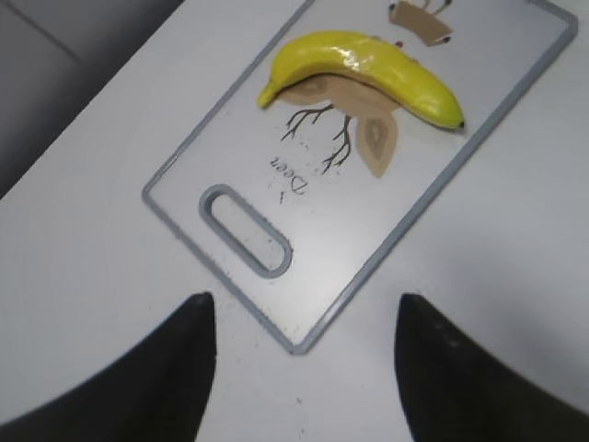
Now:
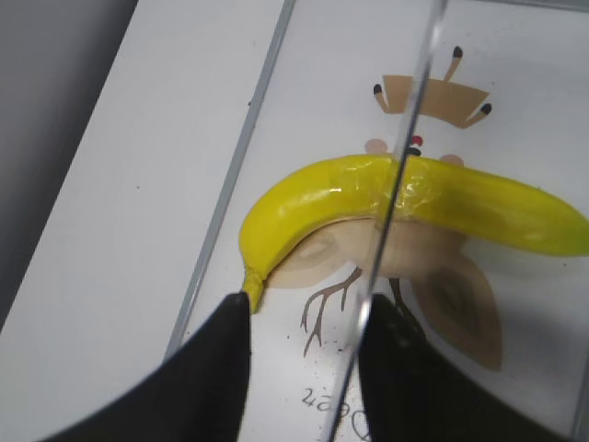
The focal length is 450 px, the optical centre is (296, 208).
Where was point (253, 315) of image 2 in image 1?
[262, 110]
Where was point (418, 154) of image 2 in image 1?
[395, 51]
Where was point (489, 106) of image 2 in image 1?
[449, 38]
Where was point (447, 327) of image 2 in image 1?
[364, 149]
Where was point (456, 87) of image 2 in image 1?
[435, 21]
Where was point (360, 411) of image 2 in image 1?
[299, 177]
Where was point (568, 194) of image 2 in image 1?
[464, 102]
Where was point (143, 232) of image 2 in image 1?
[218, 43]
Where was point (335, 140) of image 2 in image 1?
[353, 27]
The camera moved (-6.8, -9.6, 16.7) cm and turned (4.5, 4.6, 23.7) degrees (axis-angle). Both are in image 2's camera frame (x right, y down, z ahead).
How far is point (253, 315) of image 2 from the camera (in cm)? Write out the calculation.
In image 1: (262, 110)
Lens distortion: small
Without the rotation = (262, 110) rotated by (-4.5, -4.6, -23.7) degrees = (197, 174)
Parallax in y = 174 - 315 = -141 px
Pixels from centre = 174 - 208 = -34 px
Depth = (focal length * move down - pixels from centre * move ahead) / parallax = (450 * (-9.6) - (-34) * 16.7) / (-141) = (-4320 - (-567.8)) / (-141) = -3752.2 / (-141) = 26.6 cm
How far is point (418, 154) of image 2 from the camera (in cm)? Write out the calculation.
In image 1: (395, 51)
Lens distortion: small
Without the rotation = (395, 51) rotated by (-4.5, -4.6, -23.7) degrees = (295, 72)
Parallax in x = 295 - 418 = -123 px
Pixels from centre = 295 - 296 = -1 px
Depth = (focal length * move right - pixels from centre * move ahead) / parallax = (450 * (-6.8) - (-1) * 16.7) / (-123) = (-3060 - (-16.7)) / (-123) = -3043.3 / (-123) = 24.7 cm
